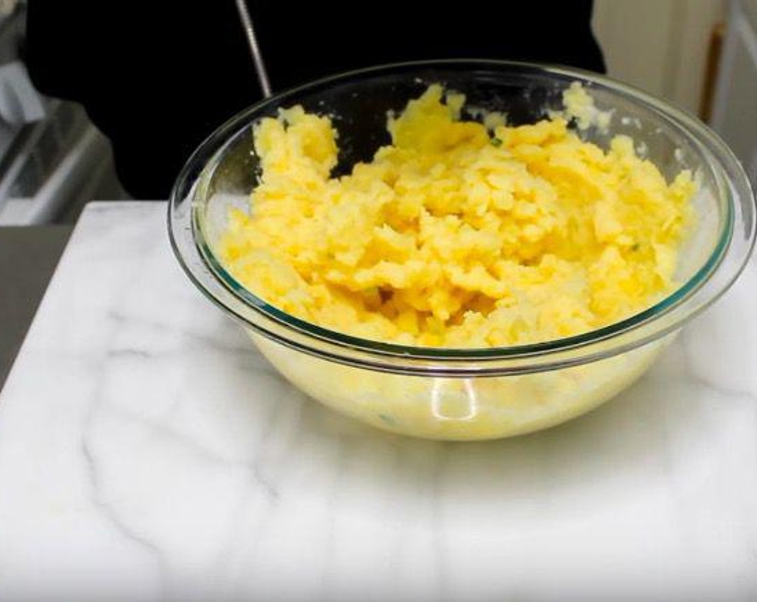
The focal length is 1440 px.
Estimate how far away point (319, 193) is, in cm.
68.2
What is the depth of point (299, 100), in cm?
71.3
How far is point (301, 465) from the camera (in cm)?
62.2
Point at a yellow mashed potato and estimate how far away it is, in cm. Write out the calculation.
Pixel: (456, 229)
Endpoints: (229, 225), (684, 233)
Span in the image = sqrt((684 - 229)^2 + (233 - 225)^2) = 455 px
Physical span ≈ 20.5 cm
Distance = focal length * physical span / span in the image = 1440 * 20.5 / 455 = 64.9 cm
